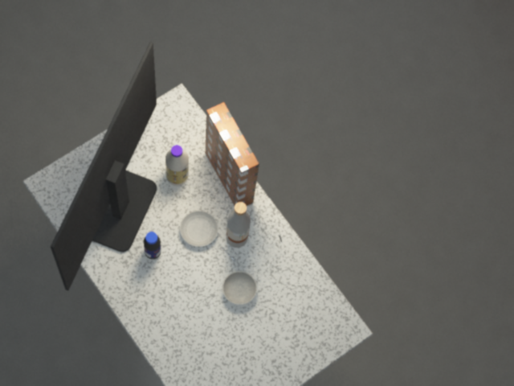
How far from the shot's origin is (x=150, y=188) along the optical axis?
3138 millimetres

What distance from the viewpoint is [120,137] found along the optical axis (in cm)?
283.4

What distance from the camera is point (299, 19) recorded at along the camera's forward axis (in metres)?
4.169

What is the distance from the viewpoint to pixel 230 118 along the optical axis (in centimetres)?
292.8

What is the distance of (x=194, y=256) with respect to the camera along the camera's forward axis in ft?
10.126

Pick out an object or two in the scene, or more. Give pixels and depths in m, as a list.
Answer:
- bowl (239, 287): 3.058 m

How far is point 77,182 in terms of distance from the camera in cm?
314.3

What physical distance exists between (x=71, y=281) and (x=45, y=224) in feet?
3.160

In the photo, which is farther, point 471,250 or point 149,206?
point 471,250

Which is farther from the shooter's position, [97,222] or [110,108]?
[110,108]

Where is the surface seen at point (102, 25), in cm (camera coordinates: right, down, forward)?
(-55.2, -59.8, 411.6)

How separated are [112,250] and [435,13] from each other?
1734 millimetres

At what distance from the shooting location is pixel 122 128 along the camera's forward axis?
2.823 m

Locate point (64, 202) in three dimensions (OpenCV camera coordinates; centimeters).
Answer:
(-52.0, 2.5, 312.0)

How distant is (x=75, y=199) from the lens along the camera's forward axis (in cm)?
264.3

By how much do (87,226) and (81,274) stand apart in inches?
37.51

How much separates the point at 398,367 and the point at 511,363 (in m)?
0.370

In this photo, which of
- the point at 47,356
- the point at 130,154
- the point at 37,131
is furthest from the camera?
the point at 37,131
